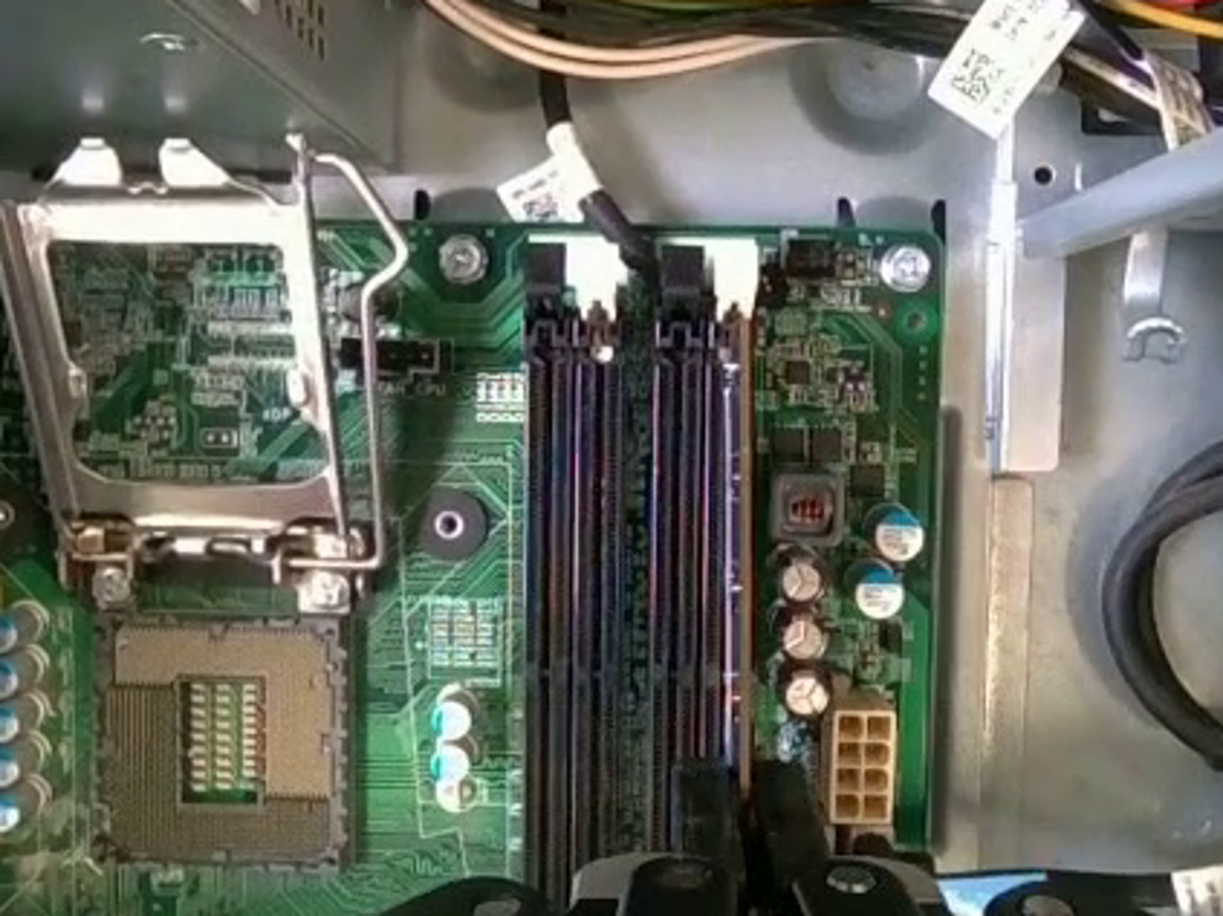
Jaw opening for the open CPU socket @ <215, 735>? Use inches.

roughly 1.6in

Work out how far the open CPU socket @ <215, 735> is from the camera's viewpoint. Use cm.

roughly 19.0cm

